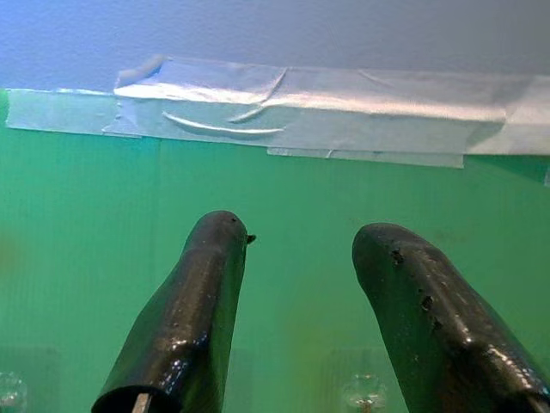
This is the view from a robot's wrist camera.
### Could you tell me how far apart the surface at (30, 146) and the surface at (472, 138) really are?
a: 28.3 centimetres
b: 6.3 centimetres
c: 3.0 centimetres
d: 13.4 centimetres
a: 28.3 centimetres

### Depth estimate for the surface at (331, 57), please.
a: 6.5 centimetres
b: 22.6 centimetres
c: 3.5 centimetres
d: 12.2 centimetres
b: 22.6 centimetres

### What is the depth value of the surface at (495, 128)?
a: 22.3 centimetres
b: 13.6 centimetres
a: 22.3 centimetres

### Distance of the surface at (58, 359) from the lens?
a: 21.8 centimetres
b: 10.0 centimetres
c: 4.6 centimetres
a: 21.8 centimetres

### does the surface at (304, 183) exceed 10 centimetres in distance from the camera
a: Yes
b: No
a: Yes

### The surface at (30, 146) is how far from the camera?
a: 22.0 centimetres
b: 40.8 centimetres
a: 22.0 centimetres

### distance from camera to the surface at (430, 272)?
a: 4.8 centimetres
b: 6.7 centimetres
b: 6.7 centimetres

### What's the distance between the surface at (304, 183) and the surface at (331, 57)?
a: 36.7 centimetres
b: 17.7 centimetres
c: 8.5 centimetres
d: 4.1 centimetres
c: 8.5 centimetres

